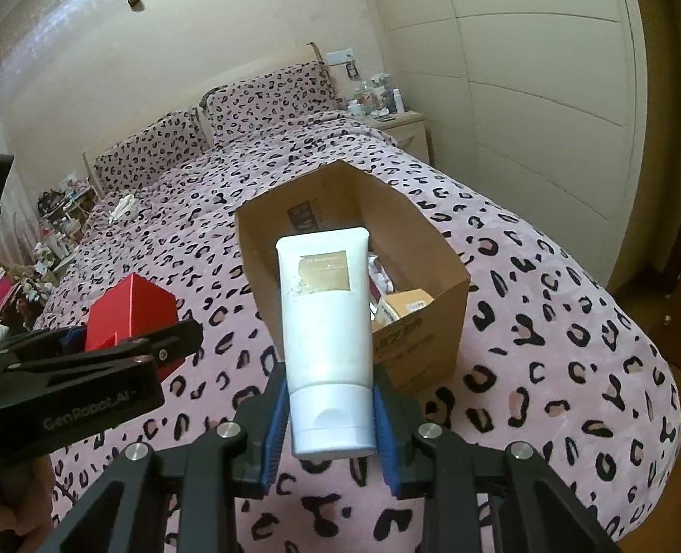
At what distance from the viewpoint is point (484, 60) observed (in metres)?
0.88

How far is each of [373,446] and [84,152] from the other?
2.29 m

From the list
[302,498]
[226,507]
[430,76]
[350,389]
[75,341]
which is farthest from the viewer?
[430,76]

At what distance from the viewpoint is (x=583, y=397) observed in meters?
0.24

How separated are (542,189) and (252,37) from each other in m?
1.71

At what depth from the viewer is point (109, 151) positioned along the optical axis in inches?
54.08

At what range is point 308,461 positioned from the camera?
0.28 meters

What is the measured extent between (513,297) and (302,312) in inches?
13.51

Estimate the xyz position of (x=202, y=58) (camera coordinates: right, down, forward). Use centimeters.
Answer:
(-78.9, -129.5, 135.2)

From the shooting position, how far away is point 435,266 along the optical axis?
0.26 m

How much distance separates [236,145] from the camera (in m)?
1.41

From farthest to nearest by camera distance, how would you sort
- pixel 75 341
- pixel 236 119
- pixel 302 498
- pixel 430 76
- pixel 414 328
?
1. pixel 236 119
2. pixel 430 76
3. pixel 302 498
4. pixel 414 328
5. pixel 75 341

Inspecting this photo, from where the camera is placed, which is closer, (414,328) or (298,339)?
(298,339)

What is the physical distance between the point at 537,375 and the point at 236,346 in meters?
0.39

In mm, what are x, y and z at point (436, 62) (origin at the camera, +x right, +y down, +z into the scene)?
(473, -1036, 1189)

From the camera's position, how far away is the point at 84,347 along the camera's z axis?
5.28 inches

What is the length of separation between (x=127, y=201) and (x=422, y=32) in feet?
5.55

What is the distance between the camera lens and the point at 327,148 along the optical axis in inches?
39.34

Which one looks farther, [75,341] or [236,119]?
[236,119]

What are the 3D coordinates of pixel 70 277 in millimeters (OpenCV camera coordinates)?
(-1069, -10, 884)

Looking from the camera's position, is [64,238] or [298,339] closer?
[298,339]

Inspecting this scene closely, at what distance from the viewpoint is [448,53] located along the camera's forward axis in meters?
1.06

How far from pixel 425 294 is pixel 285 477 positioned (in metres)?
0.24
